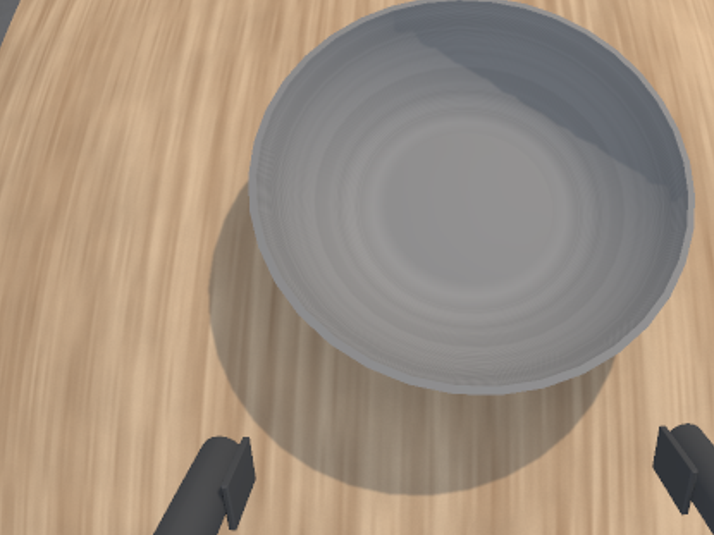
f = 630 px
How far back from the lens is the surface at (226,403)? [mm] No need to be exact.
Roughly 254 millimeters.

The surface at (697,522) and the surface at (443,93): which one is nearer to the camera?
Closer: the surface at (697,522)

Give the range difference of the surface at (517,124) relative to the surface at (541,487). [mm] No need to be exact.
The gap is 50 millimeters.

Is the distance from the camera to the surface at (267,375) smaller than the distance from the camera to the surface at (202,49)? Return a boolean.
true

What depth would a depth sensor at the camera report for the bowl @ (472,195)? [mm] No need to be exact.
Around 271 millimeters.

